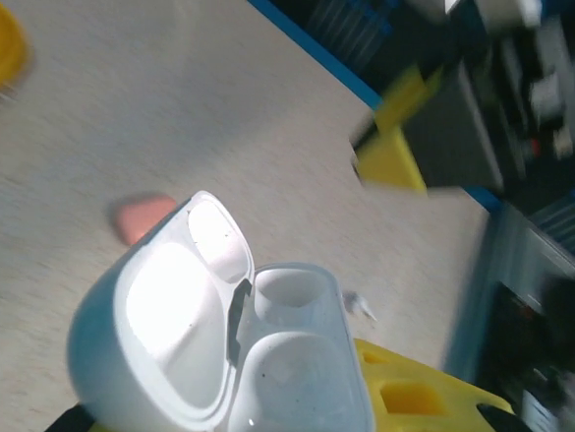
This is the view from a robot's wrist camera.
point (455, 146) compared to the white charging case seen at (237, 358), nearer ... The white charging case seen at (237, 358).
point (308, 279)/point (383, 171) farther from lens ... Point (383, 171).
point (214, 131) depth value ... 18.4 inches.
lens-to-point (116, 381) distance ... 1.7 inches.
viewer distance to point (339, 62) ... 28.1 inches.
